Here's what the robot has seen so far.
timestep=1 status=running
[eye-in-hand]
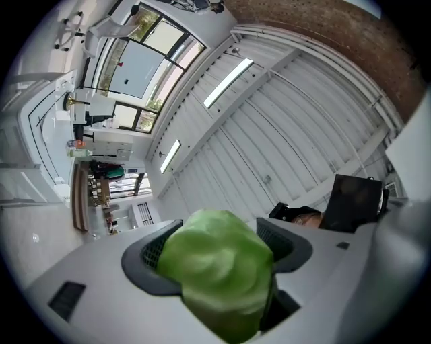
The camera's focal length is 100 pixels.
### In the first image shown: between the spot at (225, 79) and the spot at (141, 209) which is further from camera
Looks like the spot at (141, 209).

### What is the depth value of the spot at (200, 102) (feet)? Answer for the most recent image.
Roughly 7.5 ft from the viewpoint.

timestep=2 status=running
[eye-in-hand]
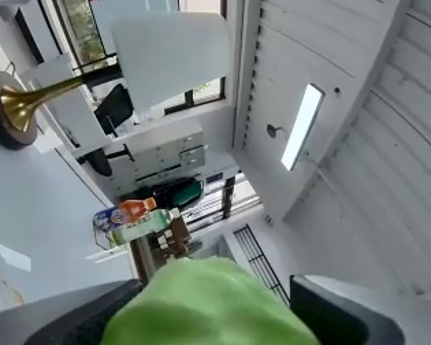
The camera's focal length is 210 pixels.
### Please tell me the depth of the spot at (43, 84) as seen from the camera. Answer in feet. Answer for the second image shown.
About 1.6 ft.

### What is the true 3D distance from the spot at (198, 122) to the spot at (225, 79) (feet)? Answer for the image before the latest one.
~3.8 ft

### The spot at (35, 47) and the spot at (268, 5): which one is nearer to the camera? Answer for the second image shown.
It's the spot at (35, 47).

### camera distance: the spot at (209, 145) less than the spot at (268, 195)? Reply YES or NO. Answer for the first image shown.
NO

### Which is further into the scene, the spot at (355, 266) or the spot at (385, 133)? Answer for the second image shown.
I think the spot at (355, 266).

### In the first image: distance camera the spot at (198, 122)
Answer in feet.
It's 7.7 ft away.

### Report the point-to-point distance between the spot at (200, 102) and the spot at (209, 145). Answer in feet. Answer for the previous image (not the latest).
4.1 ft

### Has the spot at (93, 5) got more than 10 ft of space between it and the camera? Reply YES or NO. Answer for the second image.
NO

